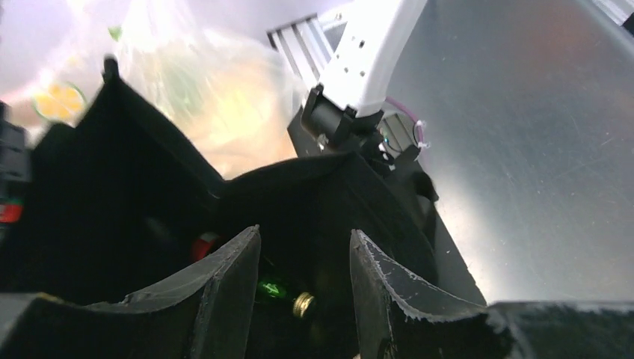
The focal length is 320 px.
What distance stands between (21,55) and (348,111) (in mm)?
528

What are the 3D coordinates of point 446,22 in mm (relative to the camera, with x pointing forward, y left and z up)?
(557, -218, 280)

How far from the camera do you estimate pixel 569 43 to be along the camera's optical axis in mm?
506

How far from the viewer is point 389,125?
0.489 m

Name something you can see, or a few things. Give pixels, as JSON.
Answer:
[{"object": "green bottle", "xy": [279, 289]}, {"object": "black cloth bag", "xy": [113, 194]}]

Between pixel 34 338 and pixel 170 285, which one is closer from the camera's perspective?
pixel 34 338

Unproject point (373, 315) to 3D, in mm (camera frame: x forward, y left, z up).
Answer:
(85, -14, -35)

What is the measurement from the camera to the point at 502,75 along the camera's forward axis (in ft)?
1.649

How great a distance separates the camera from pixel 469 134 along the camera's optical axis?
0.474 metres

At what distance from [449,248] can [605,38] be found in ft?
1.393

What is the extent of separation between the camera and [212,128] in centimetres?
49.4

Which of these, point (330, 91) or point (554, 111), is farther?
point (554, 111)

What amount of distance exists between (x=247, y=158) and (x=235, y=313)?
1.332ft

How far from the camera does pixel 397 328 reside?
0.060 metres

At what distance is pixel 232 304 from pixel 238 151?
1.351ft

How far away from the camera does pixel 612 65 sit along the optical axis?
0.480 meters

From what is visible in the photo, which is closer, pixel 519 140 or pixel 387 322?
pixel 387 322

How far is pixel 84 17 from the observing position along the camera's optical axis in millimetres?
491
